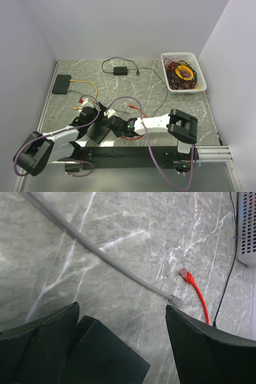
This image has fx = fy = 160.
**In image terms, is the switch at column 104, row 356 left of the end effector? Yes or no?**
Yes.

